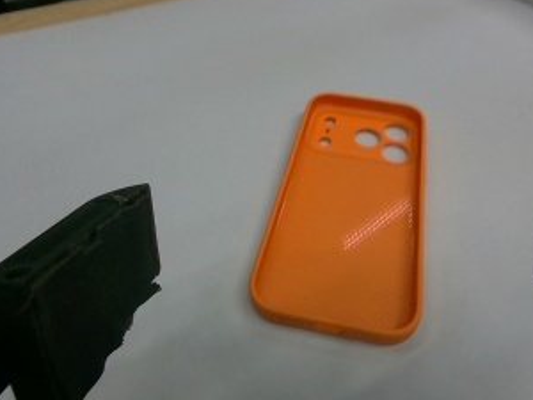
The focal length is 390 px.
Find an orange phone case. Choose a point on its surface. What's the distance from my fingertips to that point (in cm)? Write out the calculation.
Where the fingertips would meet: pixel (343, 212), depth ≈ 11.4 cm
Orange phone case: pixel (338, 267), depth ≈ 18.3 cm
Forward = object depth − fingertip depth = 18.3 − 11.4 = 6.9 cm
Right of the fingertips ≈ 0.3 cm
Down from the fingertips ≈ 3.0 cm
Total distance = √(forward² + right² + down²) = √(6.9² + 0.3² + 3.0²) = 7.5 cm
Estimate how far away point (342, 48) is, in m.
0.32
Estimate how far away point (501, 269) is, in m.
0.19
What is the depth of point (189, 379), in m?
0.15
